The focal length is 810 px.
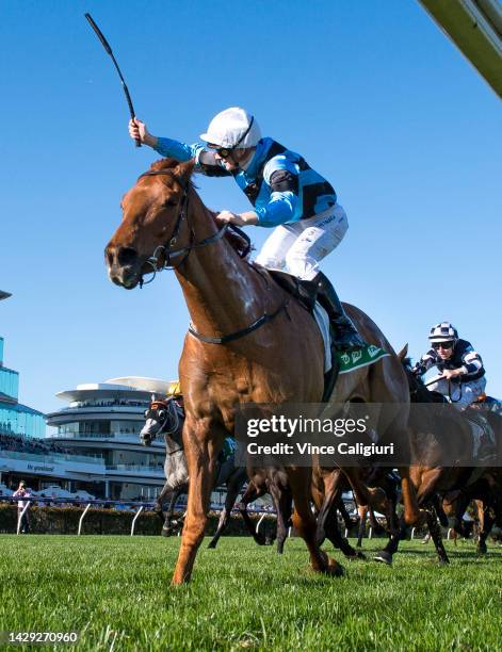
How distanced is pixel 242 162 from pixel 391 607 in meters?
3.27

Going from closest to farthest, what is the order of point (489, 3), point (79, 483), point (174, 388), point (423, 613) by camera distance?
point (489, 3), point (423, 613), point (174, 388), point (79, 483)

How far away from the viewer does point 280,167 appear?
5.50 meters

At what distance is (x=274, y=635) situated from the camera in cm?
274

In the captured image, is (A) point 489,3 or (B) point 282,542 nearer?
(A) point 489,3

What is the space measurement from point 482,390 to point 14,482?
60.8 meters

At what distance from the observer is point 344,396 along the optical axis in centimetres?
640

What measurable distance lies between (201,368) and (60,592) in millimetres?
1587

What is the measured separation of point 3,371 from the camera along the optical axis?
7788cm

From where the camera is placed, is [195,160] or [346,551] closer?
[195,160]

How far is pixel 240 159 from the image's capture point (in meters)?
5.73

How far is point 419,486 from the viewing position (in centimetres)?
945

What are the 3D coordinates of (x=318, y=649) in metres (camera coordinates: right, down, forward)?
(0.21, 1.00, 2.51)

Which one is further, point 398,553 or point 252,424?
point 398,553

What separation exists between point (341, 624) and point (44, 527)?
80.1 feet

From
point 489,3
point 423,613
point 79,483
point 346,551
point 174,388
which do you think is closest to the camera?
point 489,3

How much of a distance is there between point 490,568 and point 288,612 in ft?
16.4

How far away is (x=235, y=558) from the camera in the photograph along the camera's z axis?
8438 mm

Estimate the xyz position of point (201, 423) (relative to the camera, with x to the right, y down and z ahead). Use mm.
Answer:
(-293, 584, 4844)

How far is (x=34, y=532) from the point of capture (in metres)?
25.9

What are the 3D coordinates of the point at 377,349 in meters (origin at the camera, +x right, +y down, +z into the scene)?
(1.08, 0.20, 6.89)

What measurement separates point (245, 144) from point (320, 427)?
202cm

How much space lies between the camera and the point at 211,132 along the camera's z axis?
18.4 ft
